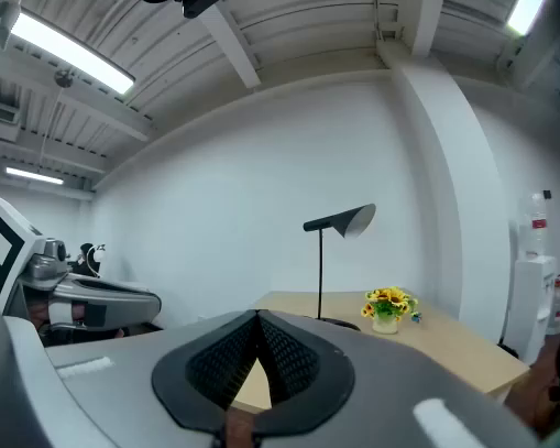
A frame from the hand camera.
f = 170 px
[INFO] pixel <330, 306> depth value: 849mm
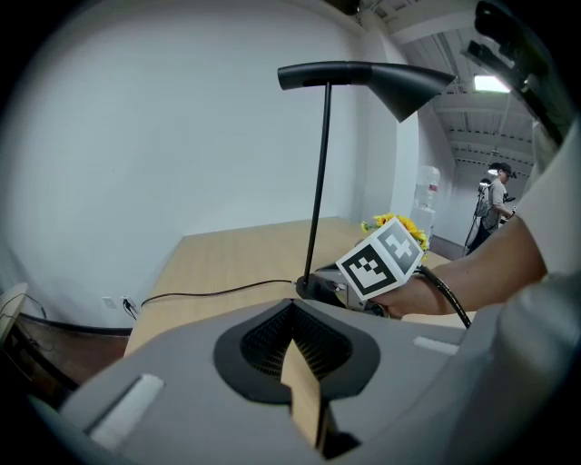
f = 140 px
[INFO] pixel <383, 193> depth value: 885mm
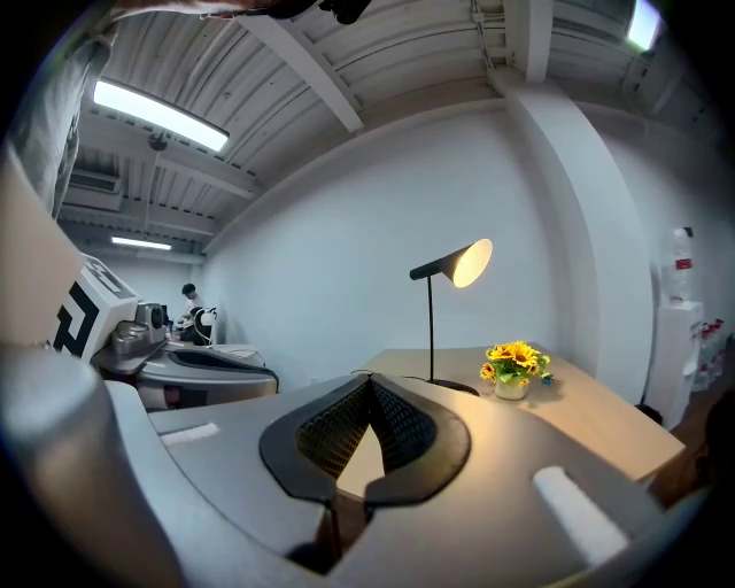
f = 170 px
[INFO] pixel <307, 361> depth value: 1560mm
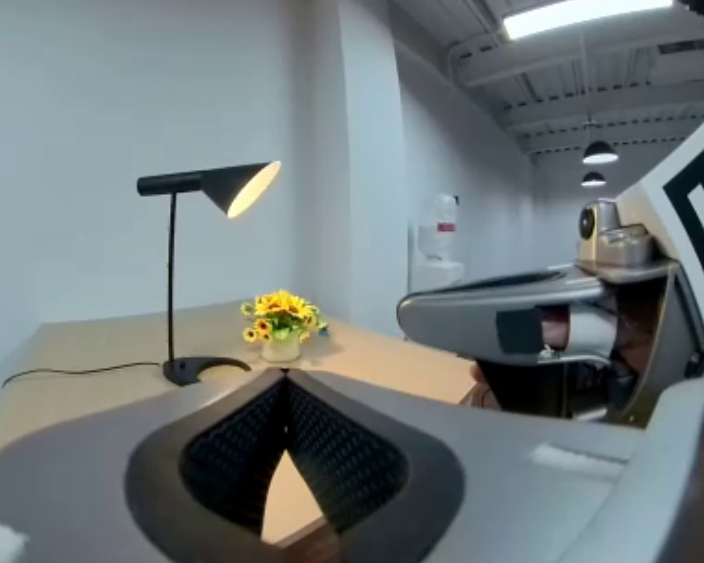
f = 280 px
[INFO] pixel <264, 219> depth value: 1233mm
